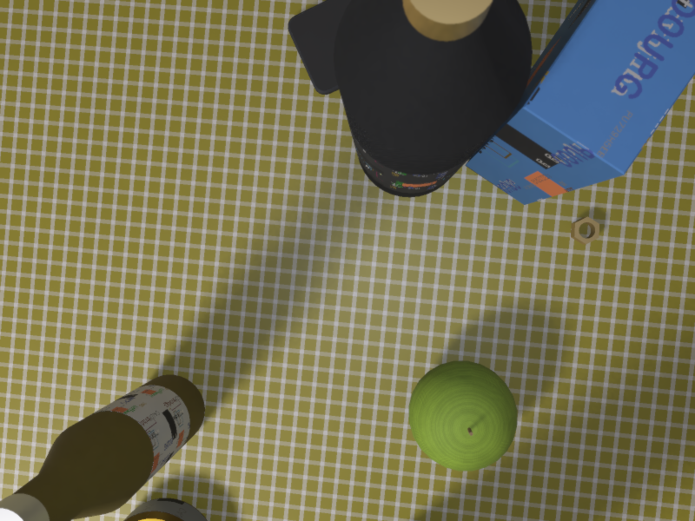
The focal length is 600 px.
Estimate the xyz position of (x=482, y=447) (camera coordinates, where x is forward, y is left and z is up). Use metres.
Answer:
(0.429, -0.096, -0.133)

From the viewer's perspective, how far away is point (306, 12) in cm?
49.5

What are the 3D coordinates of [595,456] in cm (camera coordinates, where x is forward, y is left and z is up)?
(49.7, -20.4, -16.1)

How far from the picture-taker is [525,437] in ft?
1.64

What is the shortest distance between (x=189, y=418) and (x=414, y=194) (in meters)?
0.25

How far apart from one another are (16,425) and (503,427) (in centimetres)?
41.1

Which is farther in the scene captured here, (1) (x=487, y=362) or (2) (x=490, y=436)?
(1) (x=487, y=362)

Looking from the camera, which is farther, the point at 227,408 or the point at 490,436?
the point at 227,408

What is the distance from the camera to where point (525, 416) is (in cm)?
50.0

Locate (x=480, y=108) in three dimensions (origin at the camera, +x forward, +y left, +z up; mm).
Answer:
(249, -55, 63)

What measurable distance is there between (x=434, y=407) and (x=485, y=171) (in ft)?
0.61

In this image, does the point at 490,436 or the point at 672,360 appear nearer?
the point at 490,436

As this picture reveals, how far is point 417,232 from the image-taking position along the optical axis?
502 millimetres

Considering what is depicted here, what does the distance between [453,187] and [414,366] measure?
152mm

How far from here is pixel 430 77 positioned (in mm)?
228

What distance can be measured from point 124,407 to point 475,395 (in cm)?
24.5

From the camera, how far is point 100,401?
0.52 meters

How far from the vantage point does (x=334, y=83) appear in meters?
0.49

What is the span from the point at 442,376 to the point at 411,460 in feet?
0.33

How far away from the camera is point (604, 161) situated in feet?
0.95

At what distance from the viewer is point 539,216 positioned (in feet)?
1.63
